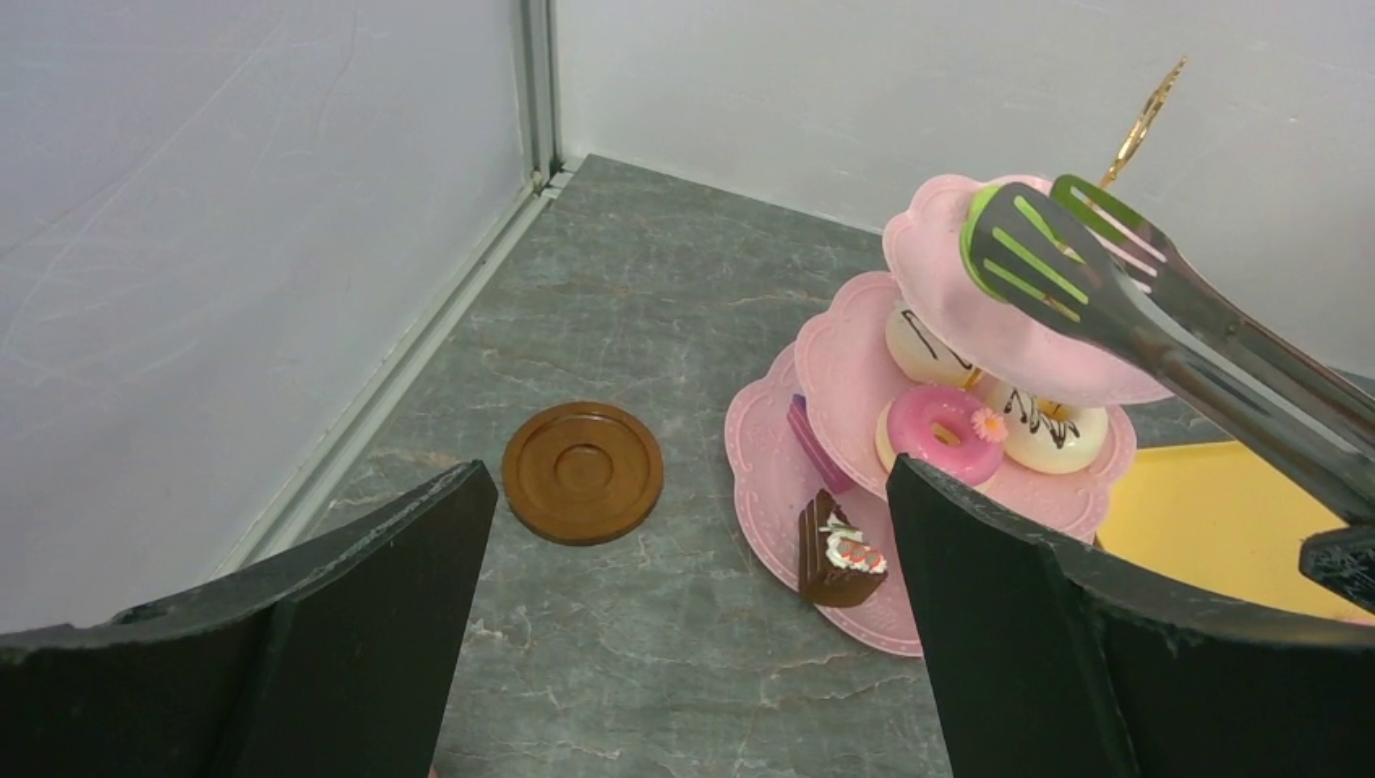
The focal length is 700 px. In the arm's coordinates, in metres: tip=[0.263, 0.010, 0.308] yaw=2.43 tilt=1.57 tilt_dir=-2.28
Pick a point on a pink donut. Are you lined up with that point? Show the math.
Pink donut: at (933, 406)
Going straight down, the gripper lands at: (630, 773)
Offset right in the image ≈ 0.151 m
Offset up in the image ≈ 0.158 m
Image right, in the arm's axes = (cos(yaw), sin(yaw)) = (cos(2.43), sin(2.43)) = (-0.757, 0.653)
Image up, in the arm's axes = (-sin(yaw), cos(yaw)) = (-0.653, -0.757)
Move = offset right · image right + offset up · image up = 0.151 · (-0.757, 0.653) + 0.158 · (-0.653, -0.757) = (-0.217, -0.021) m
New position = tip + move = (0.263, 0.010) + (-0.217, -0.021) = (0.046, -0.011) m
Length of the move = √((-0.217)² + (-0.021)²) = 0.218 m
Lined up (within 0.02 m)? 0.218 ≥ 0.02, so no
